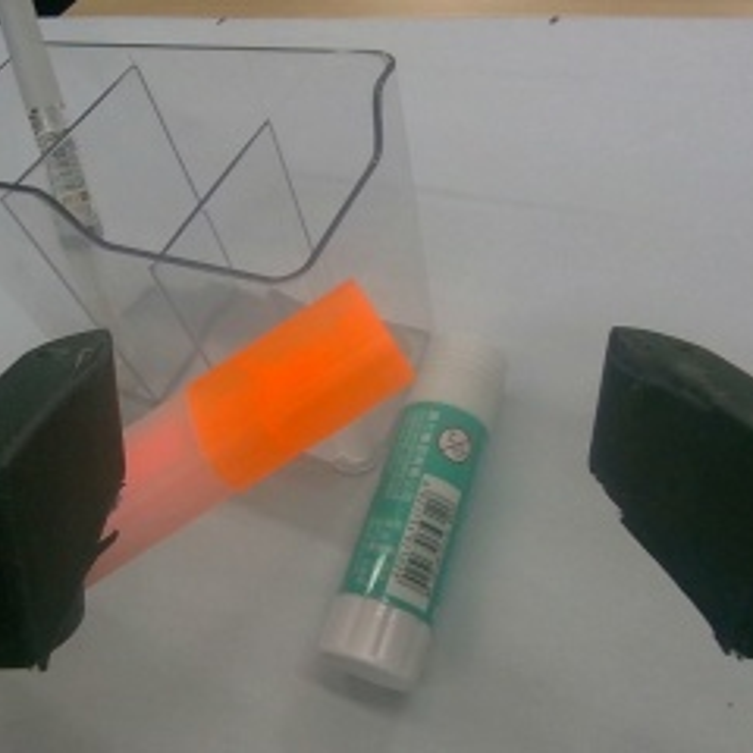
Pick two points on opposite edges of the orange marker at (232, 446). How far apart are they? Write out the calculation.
True size ≈ 2.2 cm
Endpoints: (192, 384), (255, 481)
Apparent size = √((255 - 192)² + (481 - 384)²) = 116 px
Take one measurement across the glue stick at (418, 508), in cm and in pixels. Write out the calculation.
True size ≈ 2.3 cm
Endpoints: (375, 496), (462, 522)
Apparent size = √((462 - 375)² + (522 - 496)²) = 91 px
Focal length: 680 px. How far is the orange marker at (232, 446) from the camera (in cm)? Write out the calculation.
Depth = focal length · true size / apparent size = 680 · 2.2 / 116 = 12.9 cm
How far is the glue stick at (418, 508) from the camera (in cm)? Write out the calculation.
Depth = focal length · true size / apparent size = 680 · 2.3 / 91 = 17.2 cm
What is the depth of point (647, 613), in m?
0.166
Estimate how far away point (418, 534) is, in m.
0.167
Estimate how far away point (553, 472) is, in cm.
19.3
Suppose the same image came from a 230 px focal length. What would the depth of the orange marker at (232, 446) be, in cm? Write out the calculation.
Depth = focal length · true size / apparent size = 230 · 2.2 / 116 = 4.4 cm
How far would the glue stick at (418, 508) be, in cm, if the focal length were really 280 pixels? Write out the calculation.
Depth = focal length · true size / apparent size = 280 · 2.3 / 91 = 7.1 cm
